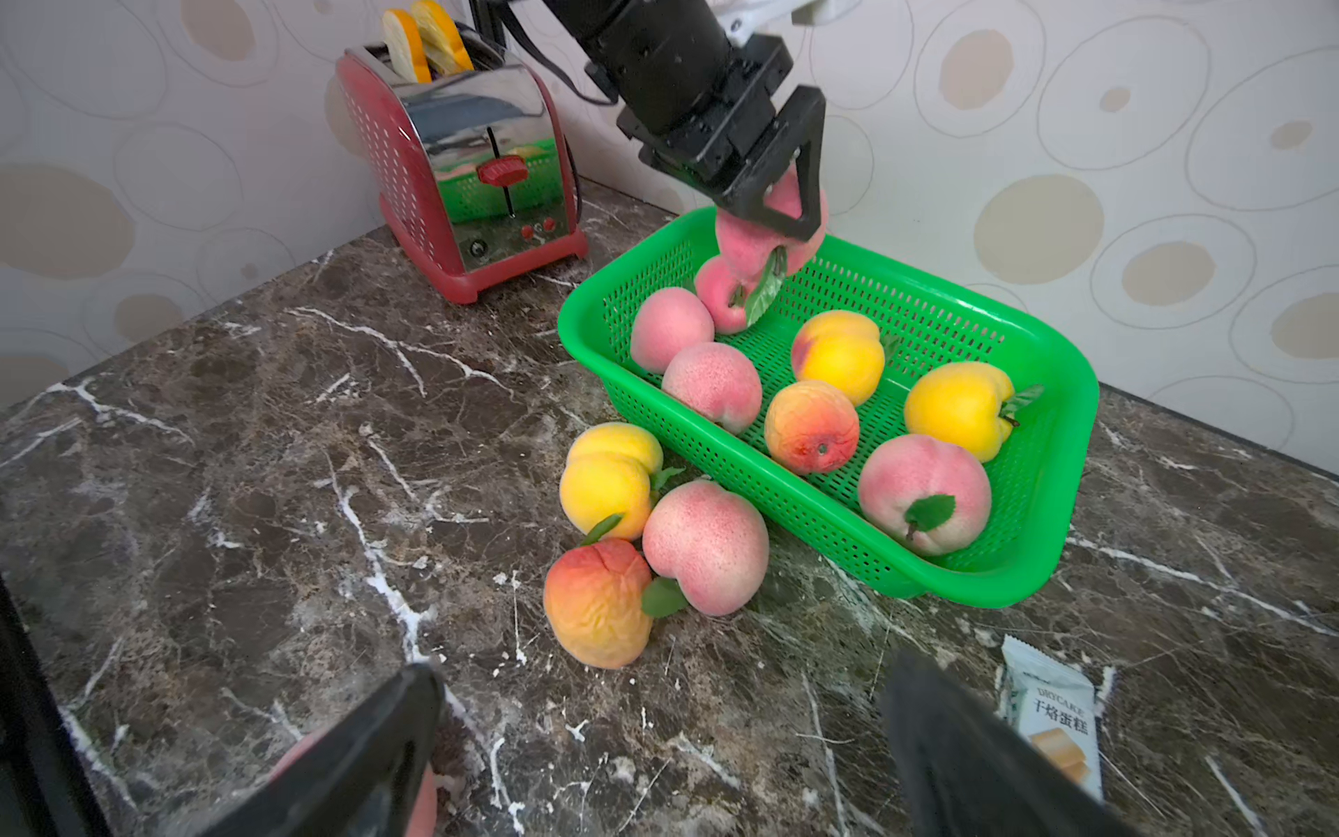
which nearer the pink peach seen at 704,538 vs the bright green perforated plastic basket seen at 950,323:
the pink peach
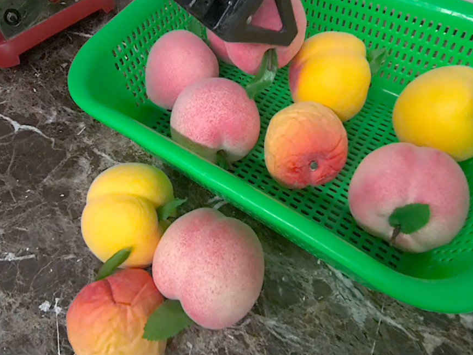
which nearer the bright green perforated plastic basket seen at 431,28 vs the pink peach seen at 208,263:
the pink peach
